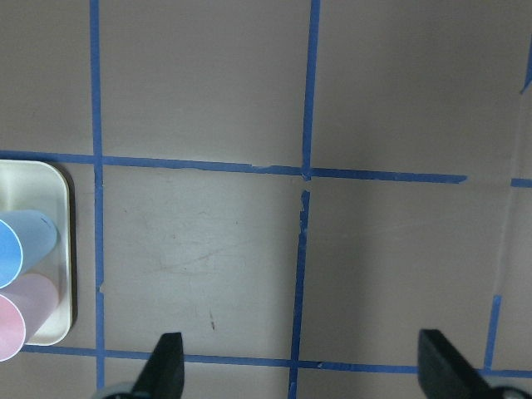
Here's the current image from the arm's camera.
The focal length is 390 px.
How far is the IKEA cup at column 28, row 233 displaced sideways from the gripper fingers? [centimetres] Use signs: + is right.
-26.1

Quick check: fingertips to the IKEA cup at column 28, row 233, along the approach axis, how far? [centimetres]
23.5

